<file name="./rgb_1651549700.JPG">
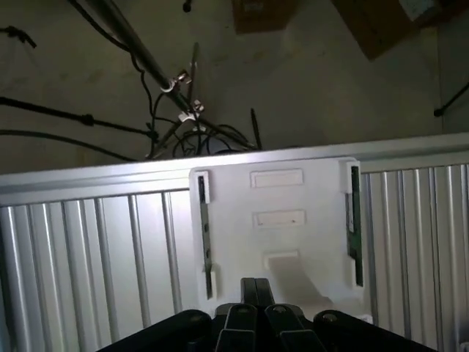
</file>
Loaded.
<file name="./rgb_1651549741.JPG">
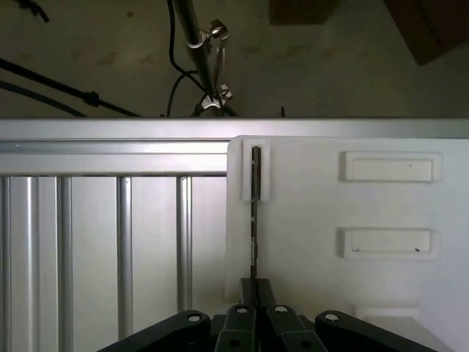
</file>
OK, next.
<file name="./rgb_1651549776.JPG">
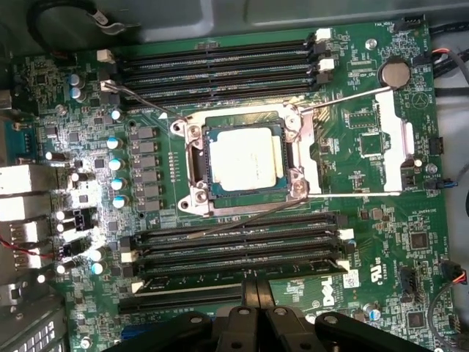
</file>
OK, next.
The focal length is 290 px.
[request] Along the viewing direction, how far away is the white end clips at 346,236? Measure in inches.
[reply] The depth is 7.6 inches.
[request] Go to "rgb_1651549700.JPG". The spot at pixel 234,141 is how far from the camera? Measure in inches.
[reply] About 44.3 inches.
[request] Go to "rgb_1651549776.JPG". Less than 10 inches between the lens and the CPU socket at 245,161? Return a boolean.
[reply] True
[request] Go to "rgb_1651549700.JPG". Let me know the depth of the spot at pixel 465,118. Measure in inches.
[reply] Looks like 43.3 inches.
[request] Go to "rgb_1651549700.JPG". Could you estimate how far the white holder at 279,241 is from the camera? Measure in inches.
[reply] Looks like 13.1 inches.
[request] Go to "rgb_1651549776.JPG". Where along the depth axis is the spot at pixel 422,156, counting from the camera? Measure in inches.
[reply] Estimated at 8.3 inches.
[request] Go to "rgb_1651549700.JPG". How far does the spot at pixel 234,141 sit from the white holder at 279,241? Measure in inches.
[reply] 32.4 inches or so.
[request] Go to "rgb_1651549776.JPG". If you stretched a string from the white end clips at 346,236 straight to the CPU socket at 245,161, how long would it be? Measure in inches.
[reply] The distance is about 3.4 inches.
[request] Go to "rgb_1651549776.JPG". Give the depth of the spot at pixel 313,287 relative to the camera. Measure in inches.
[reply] 8.3 inches, roughly.
